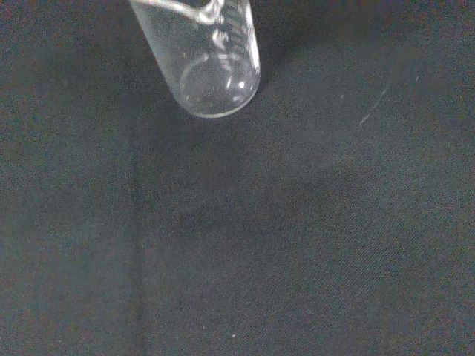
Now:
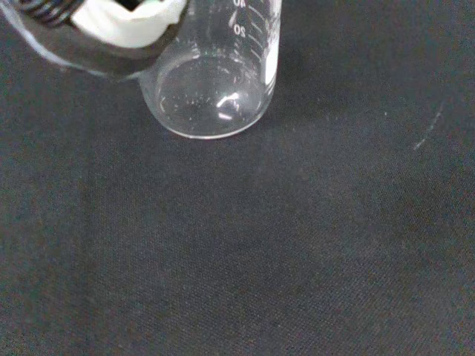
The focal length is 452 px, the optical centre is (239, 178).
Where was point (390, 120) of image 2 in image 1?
[347, 98]
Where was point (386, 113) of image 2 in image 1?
[345, 93]
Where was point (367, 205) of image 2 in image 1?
[321, 169]
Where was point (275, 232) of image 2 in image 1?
[255, 194]
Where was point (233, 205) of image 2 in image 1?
[228, 177]
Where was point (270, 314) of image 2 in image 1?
[249, 248]
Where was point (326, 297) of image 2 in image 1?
[286, 235]
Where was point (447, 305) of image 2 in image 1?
[367, 236]
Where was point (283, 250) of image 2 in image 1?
[260, 206]
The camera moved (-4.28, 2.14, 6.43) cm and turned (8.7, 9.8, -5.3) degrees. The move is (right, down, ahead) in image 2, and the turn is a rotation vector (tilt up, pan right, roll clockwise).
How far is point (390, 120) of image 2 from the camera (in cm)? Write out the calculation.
Same point in image 1: (347, 98)
Lens distortion: small
With the camera's turn undone = (347, 98) rotated by (-8.7, -9.8, 5.3) degrees = (270, 175)
Shift in x = 270 - 390 = -120 px
Pixels from centre = 270 - 239 = 31 px
Depth = (focal length × move right - pixels from centre × move ahead) / shift = (452 × (-4.28) - 31 × 6.43) / (-120) = (-1934.56 - 199.33) / (-120) = -2133.89 / (-120) = 17.8 cm
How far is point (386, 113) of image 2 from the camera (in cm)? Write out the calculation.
Same point in image 1: (345, 93)
Lens distortion: small
With the camera's turn undone = (345, 93) rotated by (-8.7, -9.8, 5.3) degrees = (269, 170)
Shift in x = 269 - 386 = -117 px
Pixels from centre = 269 - 239 = 30 px
Depth = (focal length × move right - pixels from centre × move ahead) / shift = (452 × (-4.28) - 30 × 6.43) / (-117) = (-1934.56 - 192.9) / (-117) = -2127.46 / (-117) = 18.2 cm
